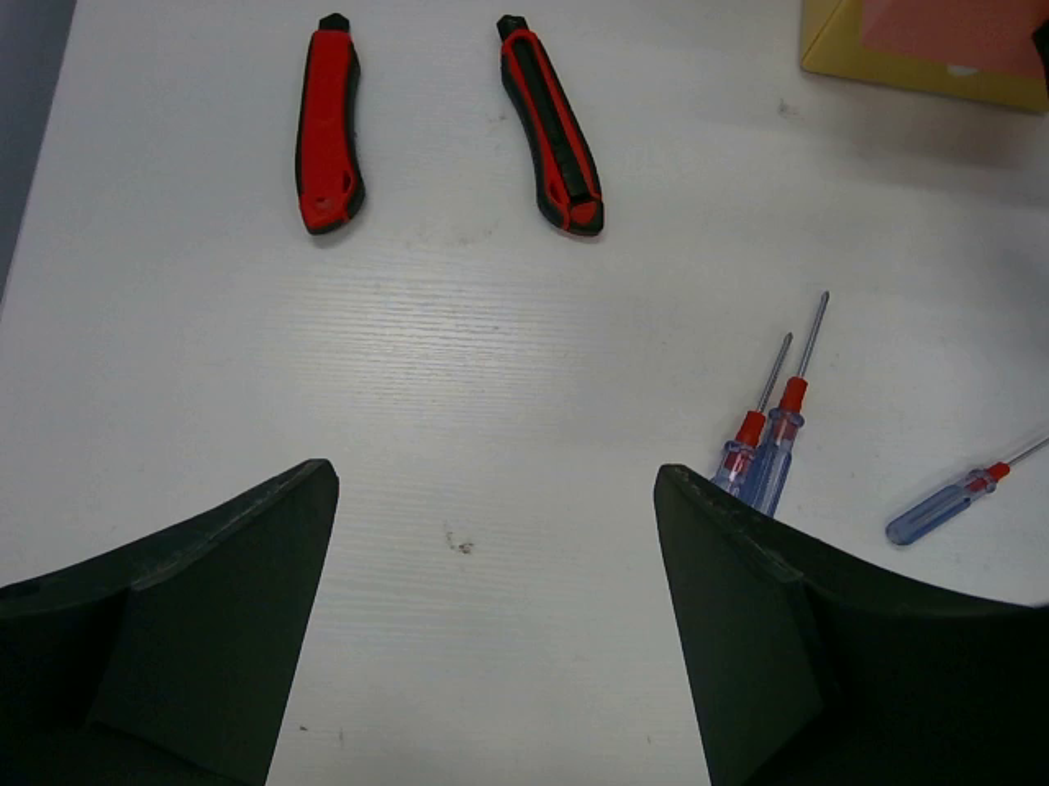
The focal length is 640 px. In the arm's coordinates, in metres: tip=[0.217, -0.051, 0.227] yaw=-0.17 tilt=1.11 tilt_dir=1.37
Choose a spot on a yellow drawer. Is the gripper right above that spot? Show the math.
Yellow drawer: pixel (920, 48)
Spot straight below the gripper: (485, 521)
Offset right in the image ≈ 0.229 m
Offset up in the image ≈ 0.246 m
Image right, in the arm's axes = (cos(yaw), sin(yaw)) = (cos(-0.17), sin(-0.17)) = (0.986, -0.169)
Image up, in the arm's axes = (-sin(yaw), cos(yaw)) = (0.169, 0.986)
Move = offset right * image right + offset up * image up = 0.229 * (0.986, -0.169) + 0.246 * (0.169, 0.986) = (0.267, 0.204) m
New position = tip + move = (0.217, -0.051) + (0.267, 0.204) = (0.484, 0.153) m
Distance to move = sqrt(0.267^2 + 0.204^2) = 0.336 m
Lined up (within 0.02 m)? 0.336 >= 0.02, so no
